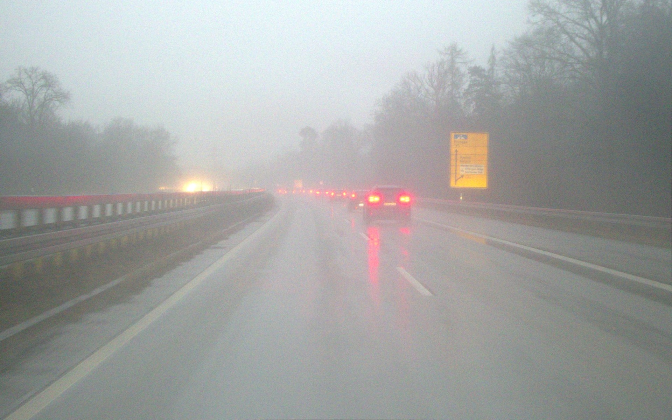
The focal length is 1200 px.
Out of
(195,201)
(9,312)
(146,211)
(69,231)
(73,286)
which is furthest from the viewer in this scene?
(195,201)

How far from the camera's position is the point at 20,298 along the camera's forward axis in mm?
13450

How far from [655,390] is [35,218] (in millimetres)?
10268

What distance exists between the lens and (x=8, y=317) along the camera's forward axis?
1248 centimetres

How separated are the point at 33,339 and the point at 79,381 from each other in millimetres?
2358

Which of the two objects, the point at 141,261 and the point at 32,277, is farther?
the point at 141,261

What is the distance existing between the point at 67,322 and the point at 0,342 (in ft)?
8.37

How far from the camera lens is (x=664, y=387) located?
9176 millimetres

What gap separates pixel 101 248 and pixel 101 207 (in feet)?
2.51

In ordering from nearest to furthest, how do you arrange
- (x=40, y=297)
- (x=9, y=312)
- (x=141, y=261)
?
(x=9, y=312) → (x=40, y=297) → (x=141, y=261)

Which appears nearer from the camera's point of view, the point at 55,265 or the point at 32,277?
the point at 32,277

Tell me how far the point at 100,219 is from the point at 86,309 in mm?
8101

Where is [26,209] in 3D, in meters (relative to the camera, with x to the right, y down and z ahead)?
(-4.28, 0.05, 16.71)

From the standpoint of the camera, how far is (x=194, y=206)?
3821 centimetres

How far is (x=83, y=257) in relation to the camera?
821 inches

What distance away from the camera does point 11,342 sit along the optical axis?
438 inches

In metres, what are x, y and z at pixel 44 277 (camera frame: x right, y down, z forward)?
(-4.24, 1.05, 17.56)

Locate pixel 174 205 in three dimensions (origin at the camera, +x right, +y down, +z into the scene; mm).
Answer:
(-4361, -9, 32789)

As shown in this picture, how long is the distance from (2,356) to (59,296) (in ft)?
13.7

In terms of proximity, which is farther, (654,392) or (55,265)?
(55,265)

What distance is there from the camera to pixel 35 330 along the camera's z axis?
12.0m

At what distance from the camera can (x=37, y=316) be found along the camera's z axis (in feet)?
42.3

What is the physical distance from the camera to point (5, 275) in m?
15.4
